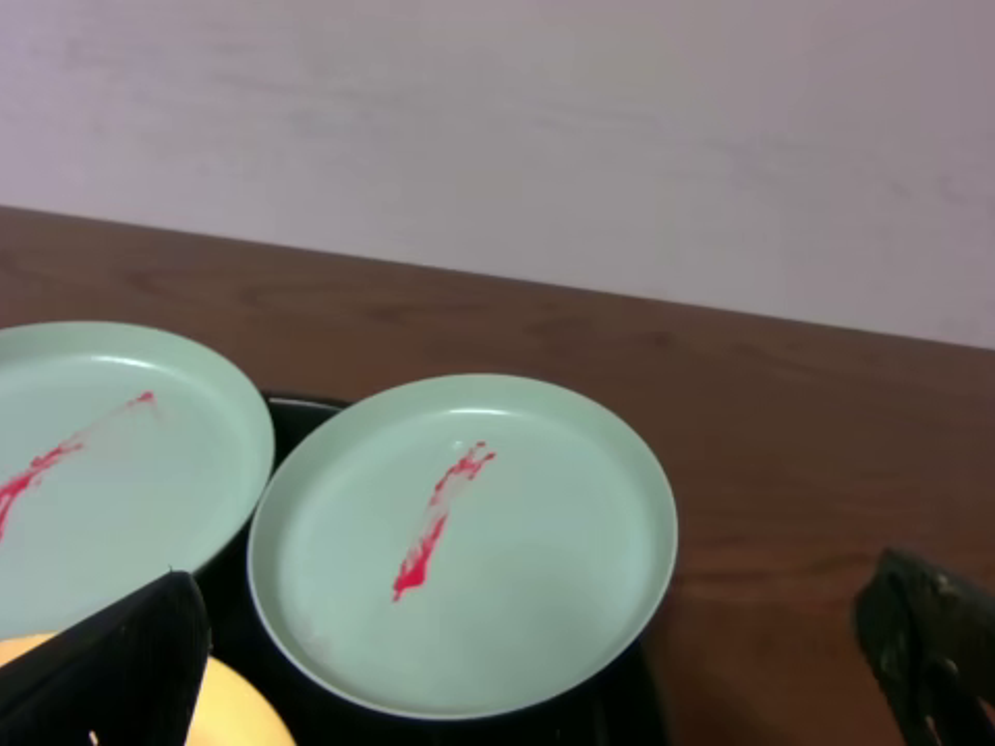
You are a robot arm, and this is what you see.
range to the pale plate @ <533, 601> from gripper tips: 0.190 metres
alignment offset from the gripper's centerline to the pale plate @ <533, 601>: right 0.006 metres, down 0.129 metres
